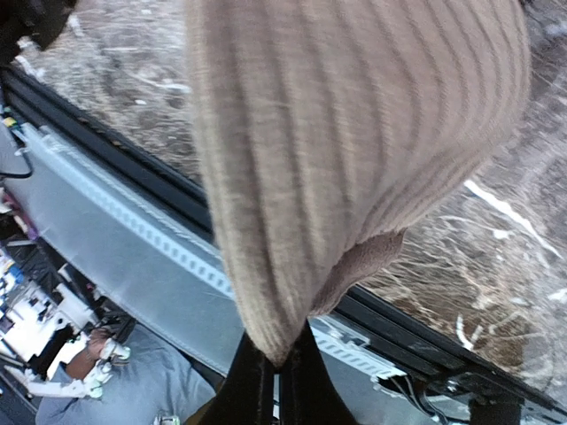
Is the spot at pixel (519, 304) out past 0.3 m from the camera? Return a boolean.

False

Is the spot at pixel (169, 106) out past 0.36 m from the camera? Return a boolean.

False

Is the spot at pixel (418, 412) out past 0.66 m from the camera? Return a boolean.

False

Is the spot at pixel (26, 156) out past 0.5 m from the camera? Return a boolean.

False

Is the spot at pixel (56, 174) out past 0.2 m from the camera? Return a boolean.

True

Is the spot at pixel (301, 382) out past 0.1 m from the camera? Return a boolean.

False

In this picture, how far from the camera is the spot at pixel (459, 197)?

0.134 m

